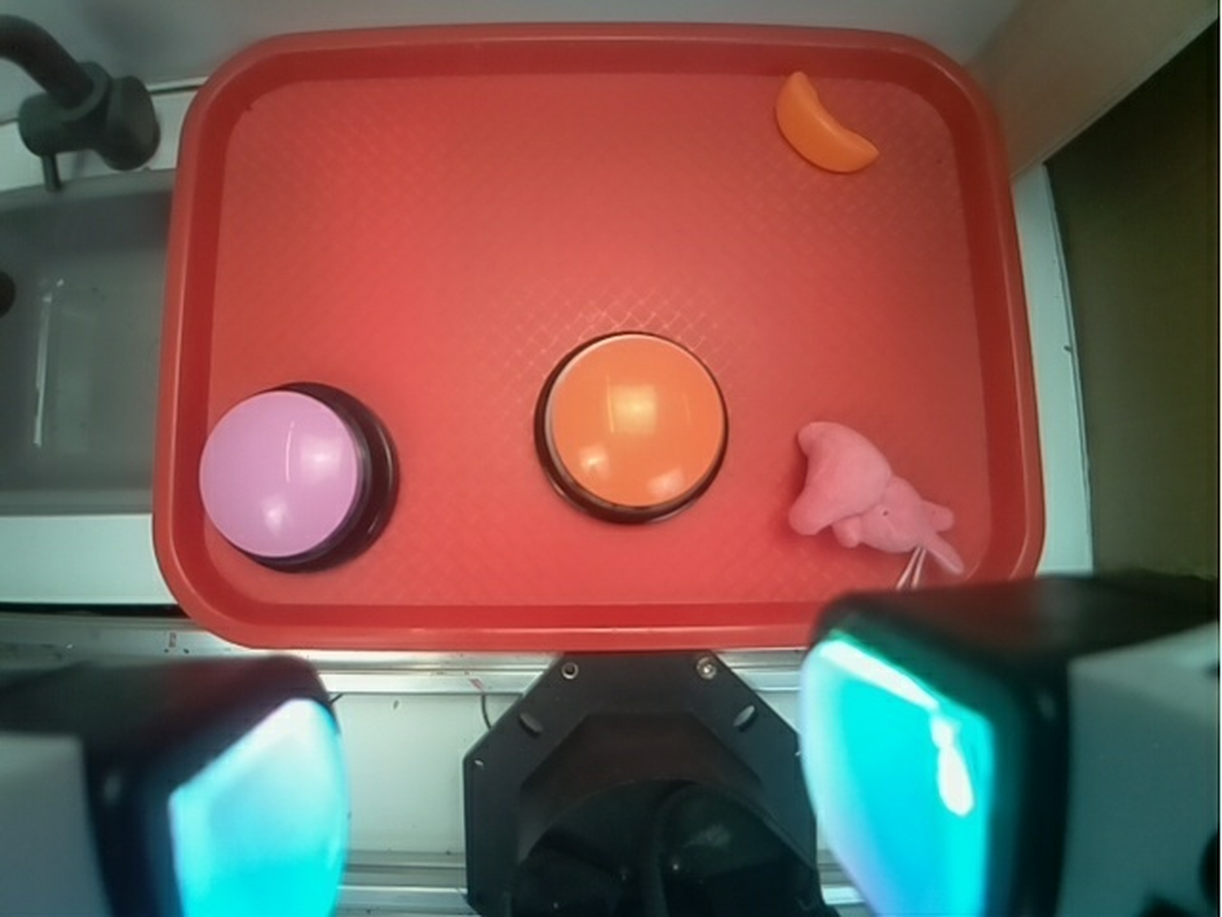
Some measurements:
Operator: Grasp planning: width of the orange-topped button @ (632, 425)?
Robot: Approx. 7.7 cm.
Operator: What is the longest measurement of the orange wedge @ (825, 125)?
Robot: Approx. 5.5 cm.
Operator: Work out how far the orange wedge @ (825, 125) is from the small pink plush toy @ (865, 495).
Robot: Approx. 18.4 cm.
Operator: How far away does the orange-topped button @ (632, 425) sit from the point where this was shot?
Robot: Approx. 26.3 cm.
